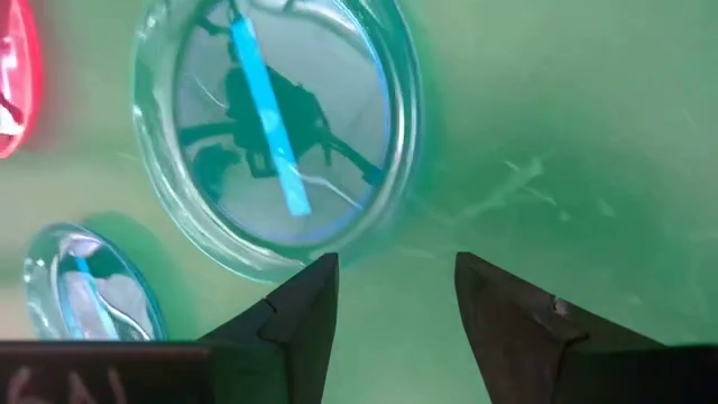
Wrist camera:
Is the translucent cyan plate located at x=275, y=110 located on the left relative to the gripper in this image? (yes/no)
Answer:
yes
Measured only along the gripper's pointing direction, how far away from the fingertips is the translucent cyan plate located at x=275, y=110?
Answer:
Around 82 mm to go.
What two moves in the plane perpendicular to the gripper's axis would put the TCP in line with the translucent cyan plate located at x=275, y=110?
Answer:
Move 51 mm to the left and 37 mm up.
